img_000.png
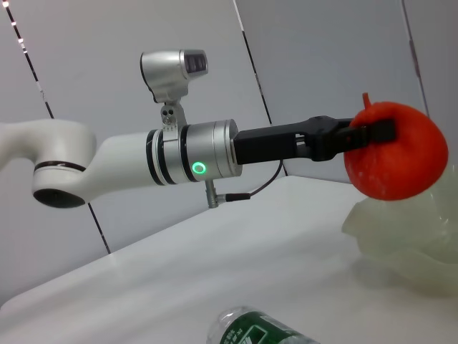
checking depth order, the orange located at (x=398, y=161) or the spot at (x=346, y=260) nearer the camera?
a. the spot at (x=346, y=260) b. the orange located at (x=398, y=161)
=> b
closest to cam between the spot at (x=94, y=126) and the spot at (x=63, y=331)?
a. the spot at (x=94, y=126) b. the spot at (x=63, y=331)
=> b
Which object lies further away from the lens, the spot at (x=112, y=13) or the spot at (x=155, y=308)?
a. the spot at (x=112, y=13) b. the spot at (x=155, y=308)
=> a
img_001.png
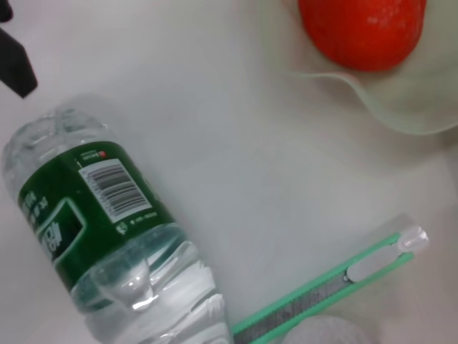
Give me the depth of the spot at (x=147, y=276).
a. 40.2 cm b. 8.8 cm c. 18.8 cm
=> c
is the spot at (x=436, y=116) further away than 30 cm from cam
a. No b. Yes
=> a
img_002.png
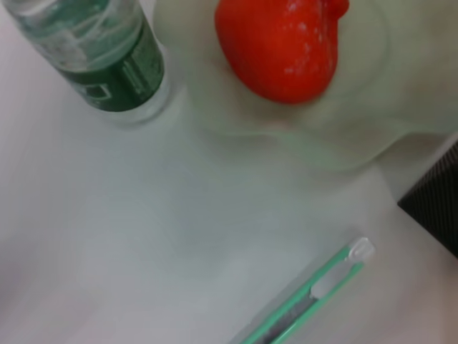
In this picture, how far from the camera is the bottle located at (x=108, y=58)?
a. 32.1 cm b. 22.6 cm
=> b
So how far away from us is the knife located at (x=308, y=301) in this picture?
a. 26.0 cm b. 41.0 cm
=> a
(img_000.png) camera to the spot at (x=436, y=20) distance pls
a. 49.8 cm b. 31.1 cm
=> a
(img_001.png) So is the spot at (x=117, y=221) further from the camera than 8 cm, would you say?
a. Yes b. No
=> a
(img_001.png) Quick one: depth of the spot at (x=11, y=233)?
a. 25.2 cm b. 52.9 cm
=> a
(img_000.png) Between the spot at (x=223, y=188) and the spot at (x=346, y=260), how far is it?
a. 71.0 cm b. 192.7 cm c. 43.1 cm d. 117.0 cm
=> c
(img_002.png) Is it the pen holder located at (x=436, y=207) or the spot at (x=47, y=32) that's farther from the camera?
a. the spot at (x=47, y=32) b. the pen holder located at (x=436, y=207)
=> b
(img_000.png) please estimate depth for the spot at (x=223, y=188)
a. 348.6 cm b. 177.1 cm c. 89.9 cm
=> c
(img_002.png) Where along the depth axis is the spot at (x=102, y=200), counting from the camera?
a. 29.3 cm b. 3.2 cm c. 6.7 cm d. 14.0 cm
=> a
